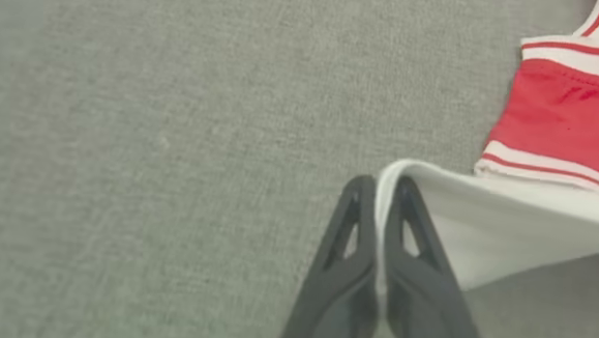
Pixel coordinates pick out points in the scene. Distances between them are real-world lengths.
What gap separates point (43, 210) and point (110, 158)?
0.085 ft

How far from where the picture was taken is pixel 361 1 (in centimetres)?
25.5

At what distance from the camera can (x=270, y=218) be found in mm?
176

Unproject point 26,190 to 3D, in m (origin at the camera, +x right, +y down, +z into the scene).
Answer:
(-0.086, 0.007, 0.182)

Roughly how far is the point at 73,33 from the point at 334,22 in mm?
110

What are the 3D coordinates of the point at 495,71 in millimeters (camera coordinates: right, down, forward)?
(92, -46, 227)

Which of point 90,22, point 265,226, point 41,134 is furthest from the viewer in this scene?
point 90,22

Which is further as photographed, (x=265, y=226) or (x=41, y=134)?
(x=41, y=134)

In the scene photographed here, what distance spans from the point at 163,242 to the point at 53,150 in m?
0.055

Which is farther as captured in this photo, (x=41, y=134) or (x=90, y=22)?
(x=90, y=22)

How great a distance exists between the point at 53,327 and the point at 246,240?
0.056 meters

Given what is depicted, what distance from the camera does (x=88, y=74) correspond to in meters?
0.215

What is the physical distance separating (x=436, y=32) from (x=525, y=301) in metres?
0.140

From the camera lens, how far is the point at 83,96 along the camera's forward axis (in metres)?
0.207

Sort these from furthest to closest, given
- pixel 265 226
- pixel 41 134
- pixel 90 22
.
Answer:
pixel 90 22
pixel 41 134
pixel 265 226

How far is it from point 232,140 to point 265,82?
0.107ft

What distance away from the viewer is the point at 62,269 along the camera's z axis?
0.543 ft

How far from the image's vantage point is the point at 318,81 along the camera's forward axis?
21.6 cm

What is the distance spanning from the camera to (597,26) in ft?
0.807

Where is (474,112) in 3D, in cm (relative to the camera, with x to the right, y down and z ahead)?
(7.4, -2.4, 20.8)

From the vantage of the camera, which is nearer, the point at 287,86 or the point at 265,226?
the point at 265,226

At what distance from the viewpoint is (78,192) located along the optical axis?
181 millimetres

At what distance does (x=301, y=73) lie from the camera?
0.717 feet
